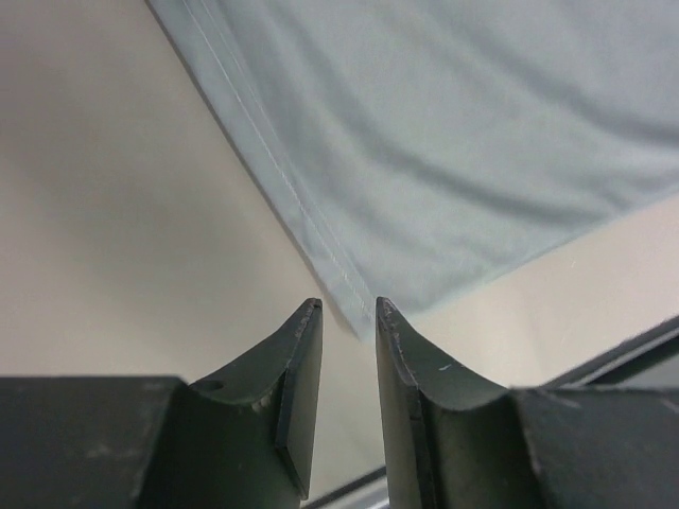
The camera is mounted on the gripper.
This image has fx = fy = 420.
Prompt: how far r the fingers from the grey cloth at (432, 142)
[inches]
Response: about 4.3in

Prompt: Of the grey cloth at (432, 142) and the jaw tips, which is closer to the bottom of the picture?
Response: the jaw tips

